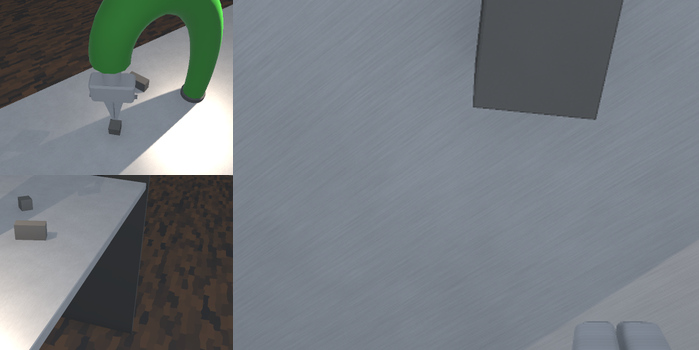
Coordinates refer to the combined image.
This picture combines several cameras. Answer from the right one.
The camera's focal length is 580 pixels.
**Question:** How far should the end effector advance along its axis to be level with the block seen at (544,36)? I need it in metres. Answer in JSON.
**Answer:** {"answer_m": 0.084}

